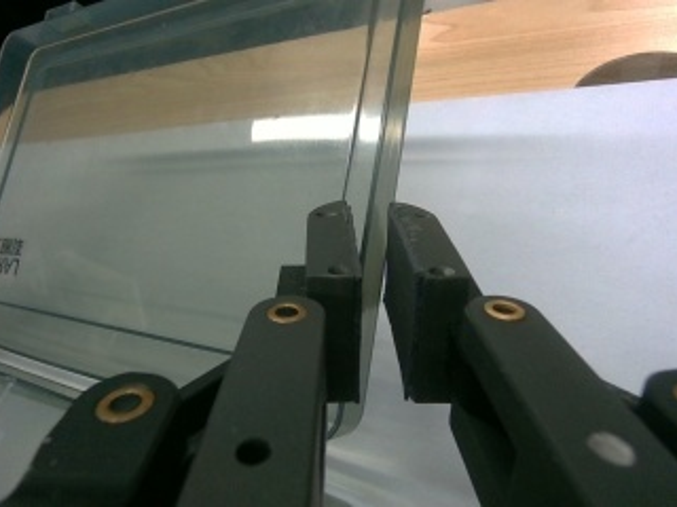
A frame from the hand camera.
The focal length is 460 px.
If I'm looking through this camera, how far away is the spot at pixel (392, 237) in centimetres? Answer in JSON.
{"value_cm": 10.0}
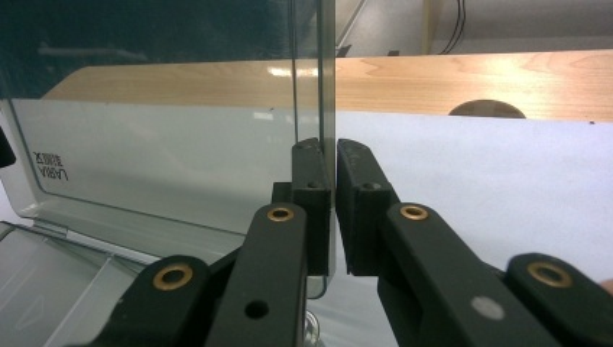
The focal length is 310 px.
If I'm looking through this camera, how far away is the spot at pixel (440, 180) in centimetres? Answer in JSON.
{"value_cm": 17.1}
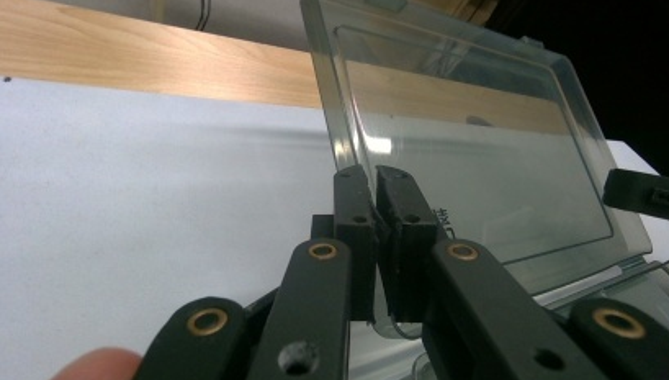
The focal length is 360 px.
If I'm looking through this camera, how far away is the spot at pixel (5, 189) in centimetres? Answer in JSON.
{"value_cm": 11.4}
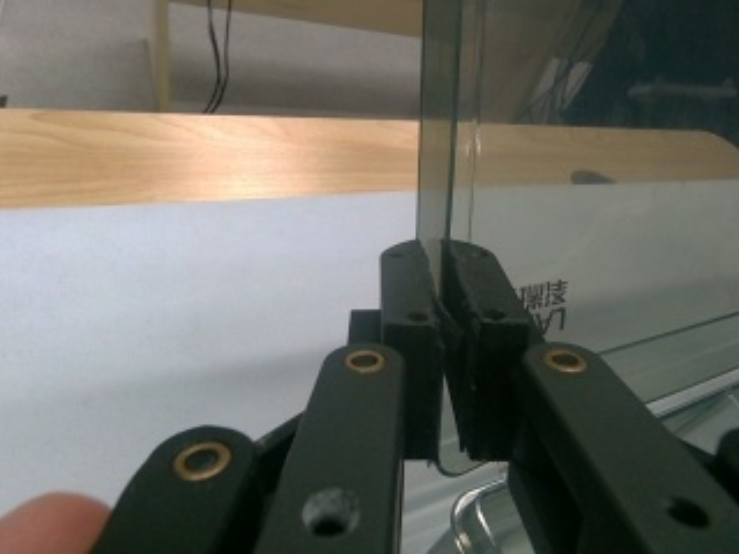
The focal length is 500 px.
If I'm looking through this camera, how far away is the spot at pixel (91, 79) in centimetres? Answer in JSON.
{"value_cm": 149.9}
